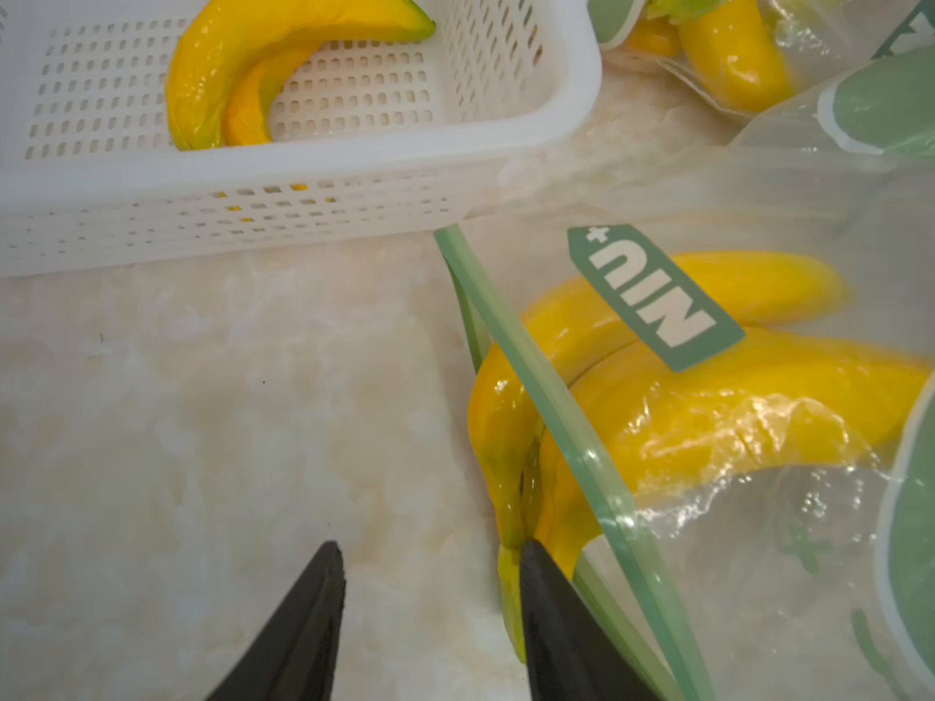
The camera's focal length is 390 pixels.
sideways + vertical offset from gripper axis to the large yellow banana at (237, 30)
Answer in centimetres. left 9.7, up 12.9
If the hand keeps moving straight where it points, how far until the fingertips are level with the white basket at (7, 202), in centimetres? 6.4
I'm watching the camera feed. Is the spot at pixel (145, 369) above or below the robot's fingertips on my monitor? above
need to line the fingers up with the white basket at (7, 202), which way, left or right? left
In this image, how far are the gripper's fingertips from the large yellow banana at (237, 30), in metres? 0.239
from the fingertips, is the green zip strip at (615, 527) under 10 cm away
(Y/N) Y
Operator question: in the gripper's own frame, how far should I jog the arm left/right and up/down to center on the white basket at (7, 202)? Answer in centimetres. left 13.1, up 6.9
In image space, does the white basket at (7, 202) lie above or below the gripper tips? above
